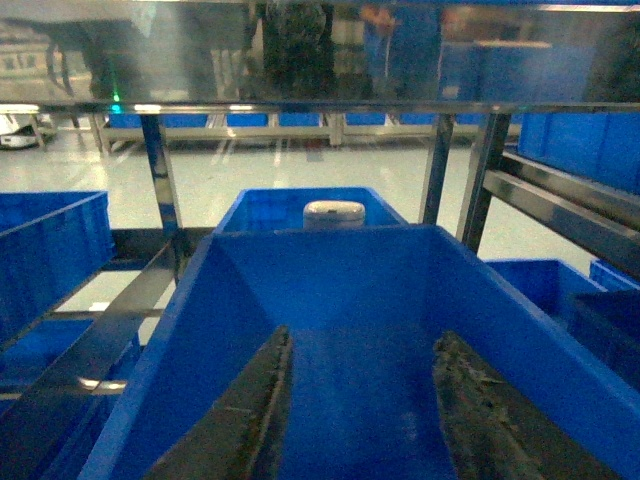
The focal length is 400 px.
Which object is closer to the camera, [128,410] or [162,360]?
[128,410]

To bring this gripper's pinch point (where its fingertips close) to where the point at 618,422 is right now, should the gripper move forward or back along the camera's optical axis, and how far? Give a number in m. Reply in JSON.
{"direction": "forward", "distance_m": 0.166}

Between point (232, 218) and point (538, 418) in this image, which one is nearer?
point (538, 418)

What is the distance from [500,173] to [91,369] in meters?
0.89

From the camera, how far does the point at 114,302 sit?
650 millimetres

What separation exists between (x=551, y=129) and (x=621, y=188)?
26.8 centimetres

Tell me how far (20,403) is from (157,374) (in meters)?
0.26

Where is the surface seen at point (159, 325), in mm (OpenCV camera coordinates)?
(-147, 68, 346)

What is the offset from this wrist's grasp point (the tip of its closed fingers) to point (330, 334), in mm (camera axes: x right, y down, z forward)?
(-4, 115, 530)

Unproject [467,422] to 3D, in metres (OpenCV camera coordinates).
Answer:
(0.028, 0.036, 0.080)

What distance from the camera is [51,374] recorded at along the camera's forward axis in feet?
1.57

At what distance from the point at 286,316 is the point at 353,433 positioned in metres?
0.23

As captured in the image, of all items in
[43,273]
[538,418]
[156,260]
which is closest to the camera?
[538,418]

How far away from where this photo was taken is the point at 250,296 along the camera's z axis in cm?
60.7

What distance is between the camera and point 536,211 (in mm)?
766

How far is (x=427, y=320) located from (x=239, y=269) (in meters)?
0.30

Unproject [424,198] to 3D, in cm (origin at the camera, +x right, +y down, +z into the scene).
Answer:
(25.0, -12.7, 102.8)

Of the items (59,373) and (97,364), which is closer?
(59,373)

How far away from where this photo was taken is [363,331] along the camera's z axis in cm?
63.7

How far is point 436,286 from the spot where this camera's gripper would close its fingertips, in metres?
0.51

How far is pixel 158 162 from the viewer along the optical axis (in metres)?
0.91

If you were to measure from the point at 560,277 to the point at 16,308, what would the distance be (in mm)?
1432

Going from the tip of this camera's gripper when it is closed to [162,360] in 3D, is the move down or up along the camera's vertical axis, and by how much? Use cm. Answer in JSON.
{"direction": "down", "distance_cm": 6.5}

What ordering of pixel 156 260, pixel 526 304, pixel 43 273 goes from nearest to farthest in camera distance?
1. pixel 526 304
2. pixel 43 273
3. pixel 156 260

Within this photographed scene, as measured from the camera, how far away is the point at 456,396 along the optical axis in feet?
0.28

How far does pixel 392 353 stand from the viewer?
23.06 inches

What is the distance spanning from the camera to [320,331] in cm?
63.6
